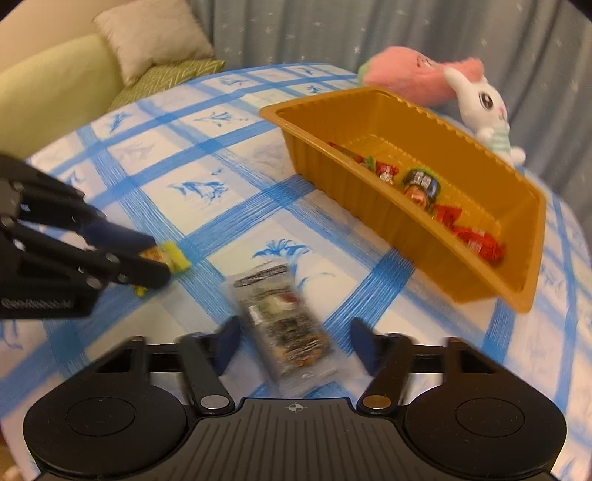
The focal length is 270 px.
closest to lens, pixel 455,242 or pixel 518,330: Pixel 455,242
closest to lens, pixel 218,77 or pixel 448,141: Pixel 448,141
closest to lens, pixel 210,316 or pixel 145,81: Pixel 210,316
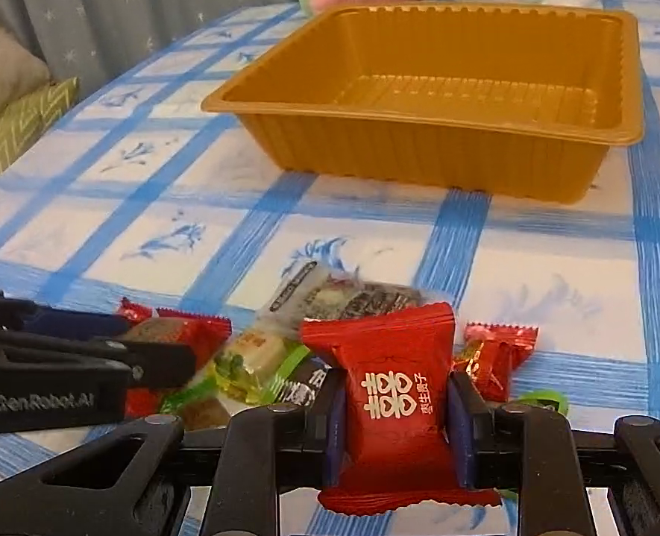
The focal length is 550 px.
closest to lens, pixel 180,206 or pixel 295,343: Pixel 295,343
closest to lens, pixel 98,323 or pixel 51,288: Pixel 98,323
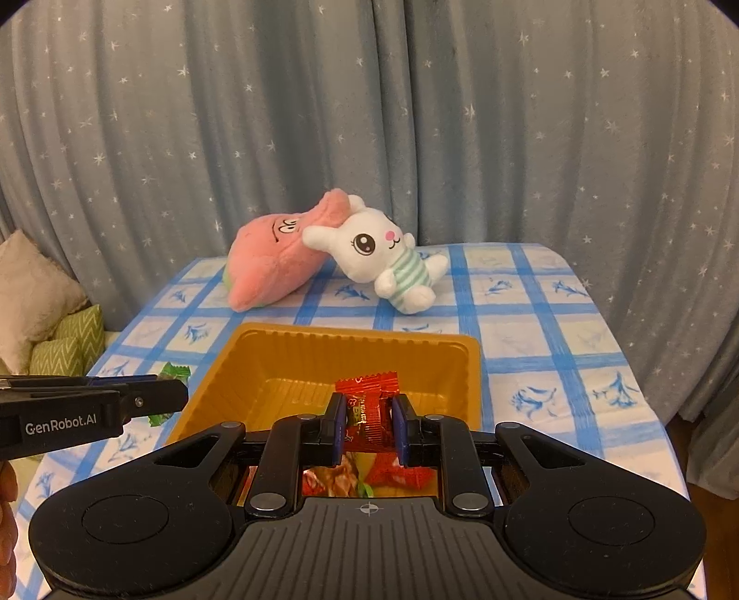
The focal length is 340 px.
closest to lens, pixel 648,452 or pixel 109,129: Pixel 648,452
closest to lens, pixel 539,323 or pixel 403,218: Pixel 539,323
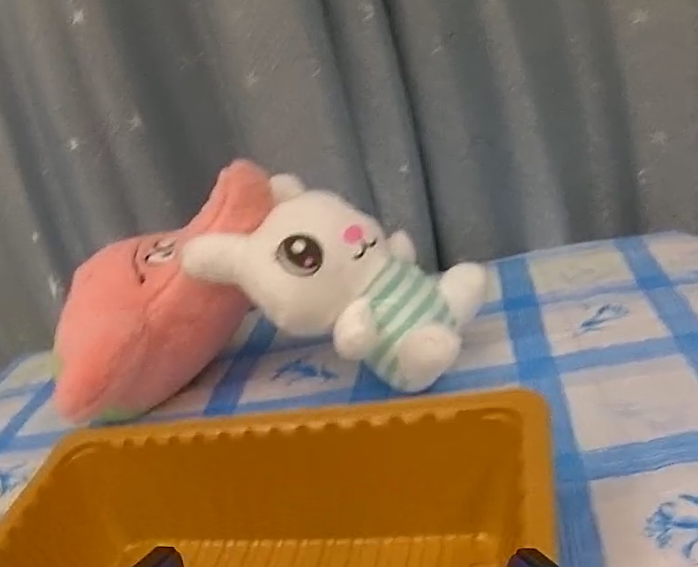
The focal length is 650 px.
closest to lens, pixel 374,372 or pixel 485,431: Pixel 485,431
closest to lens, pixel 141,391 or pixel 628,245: Pixel 141,391
